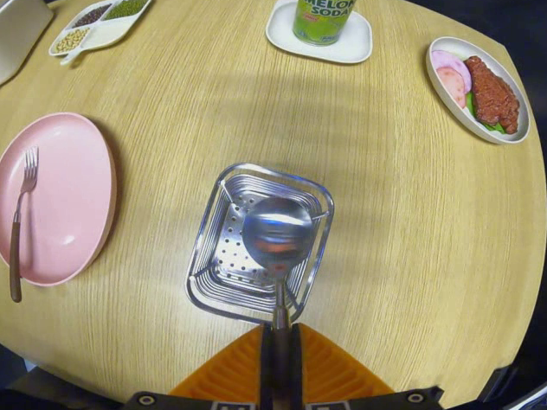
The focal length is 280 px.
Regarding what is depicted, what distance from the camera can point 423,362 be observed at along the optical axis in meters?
0.251

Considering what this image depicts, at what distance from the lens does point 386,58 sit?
313 mm

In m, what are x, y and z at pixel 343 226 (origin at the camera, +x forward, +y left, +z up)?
(0.274, -0.069, -0.024)

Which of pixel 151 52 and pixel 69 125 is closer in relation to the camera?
pixel 69 125

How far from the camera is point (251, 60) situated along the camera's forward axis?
30.5cm

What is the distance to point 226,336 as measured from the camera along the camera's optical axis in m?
0.253

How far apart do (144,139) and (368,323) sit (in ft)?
1.073

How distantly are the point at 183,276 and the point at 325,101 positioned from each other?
0.262 metres

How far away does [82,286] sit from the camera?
0.253 meters

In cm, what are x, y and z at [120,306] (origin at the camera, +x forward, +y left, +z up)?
(25.3, 16.4, -12.2)

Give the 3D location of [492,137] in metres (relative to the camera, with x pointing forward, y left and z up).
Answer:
(0.270, -0.274, 0.100)

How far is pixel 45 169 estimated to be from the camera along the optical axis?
0.257 metres

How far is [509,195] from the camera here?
11.46 inches

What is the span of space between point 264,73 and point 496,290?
0.430 m

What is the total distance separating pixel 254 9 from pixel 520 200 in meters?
0.503

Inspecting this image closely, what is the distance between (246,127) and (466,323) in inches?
14.70

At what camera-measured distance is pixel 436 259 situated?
272 mm

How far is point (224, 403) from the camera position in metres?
0.063

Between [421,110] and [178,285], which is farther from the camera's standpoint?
[421,110]

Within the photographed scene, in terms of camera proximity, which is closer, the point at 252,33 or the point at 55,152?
the point at 55,152

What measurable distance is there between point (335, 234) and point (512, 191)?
11.04 inches
